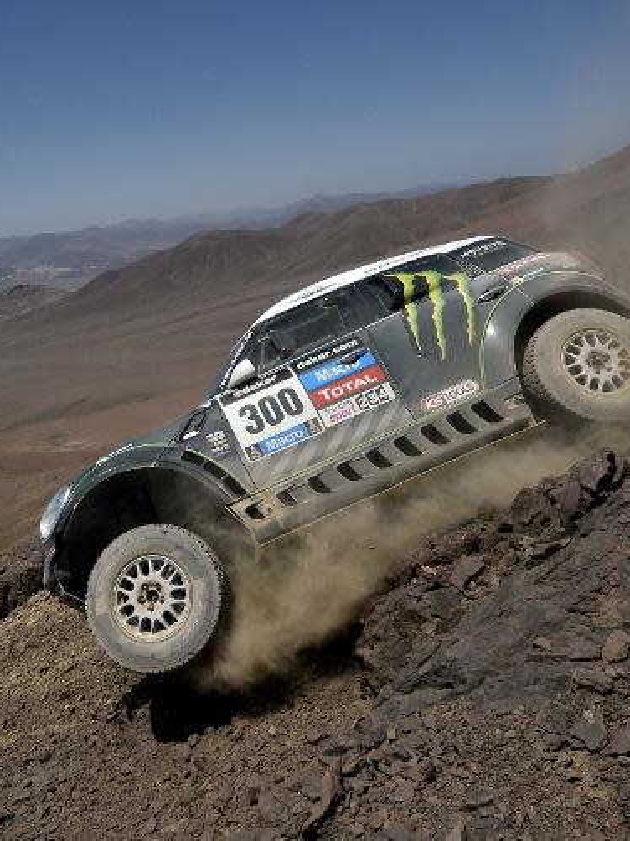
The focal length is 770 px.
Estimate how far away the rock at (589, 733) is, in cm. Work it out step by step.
Endpoints: (590, 709), (590, 751)
Physical span: about 16.2 cm
Apparent span = 751 - 709 = 42 px
Depth = focal length * physical span / apparent span = 770 * 16.2 / 42 = 297.0 cm
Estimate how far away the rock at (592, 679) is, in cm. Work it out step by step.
Endpoints: (572, 672), (614, 687)
Physical span: about 18.4 cm
Apparent span = sqrt((614 - 572)^2 + (687 - 672)^2) = 45 px
Depth = focal length * physical span / apparent span = 770 * 18.4 / 45 = 314.8 cm
